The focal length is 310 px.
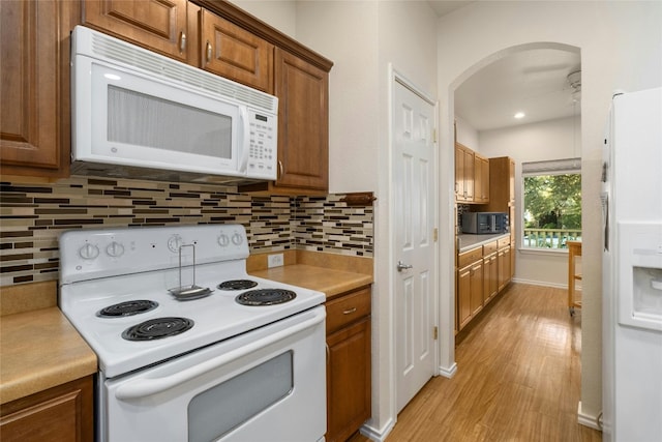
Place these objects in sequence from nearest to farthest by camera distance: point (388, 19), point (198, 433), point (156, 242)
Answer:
point (198, 433) → point (156, 242) → point (388, 19)

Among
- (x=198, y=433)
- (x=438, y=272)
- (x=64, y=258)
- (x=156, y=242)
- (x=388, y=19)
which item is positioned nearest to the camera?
(x=198, y=433)

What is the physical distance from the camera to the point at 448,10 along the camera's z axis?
2258 millimetres

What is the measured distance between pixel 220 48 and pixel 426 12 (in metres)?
1.59

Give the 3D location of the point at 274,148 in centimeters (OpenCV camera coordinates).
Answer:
(-28, -35, 150)

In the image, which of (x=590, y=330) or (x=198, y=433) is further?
(x=590, y=330)

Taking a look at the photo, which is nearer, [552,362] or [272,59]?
[272,59]

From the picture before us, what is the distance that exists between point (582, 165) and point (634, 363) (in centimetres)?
116

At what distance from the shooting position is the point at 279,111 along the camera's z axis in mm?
1595

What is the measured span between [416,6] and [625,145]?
1553 millimetres

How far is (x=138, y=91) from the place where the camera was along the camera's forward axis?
107 cm

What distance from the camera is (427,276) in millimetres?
2186

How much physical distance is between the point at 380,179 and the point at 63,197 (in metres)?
1.40

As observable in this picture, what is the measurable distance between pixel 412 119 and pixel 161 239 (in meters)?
1.59

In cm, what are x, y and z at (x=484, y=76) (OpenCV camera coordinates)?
(164, -154, 328)

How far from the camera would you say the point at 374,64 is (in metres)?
1.66

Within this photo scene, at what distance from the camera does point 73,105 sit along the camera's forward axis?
3.20 ft

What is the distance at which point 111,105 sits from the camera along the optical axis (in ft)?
3.32

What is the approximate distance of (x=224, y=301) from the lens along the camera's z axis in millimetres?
1232

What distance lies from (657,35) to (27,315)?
3066mm

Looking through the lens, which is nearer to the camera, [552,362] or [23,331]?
[23,331]

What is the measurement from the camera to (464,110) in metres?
4.38

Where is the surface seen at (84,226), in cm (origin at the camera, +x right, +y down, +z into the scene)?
(-100, 2, 125)
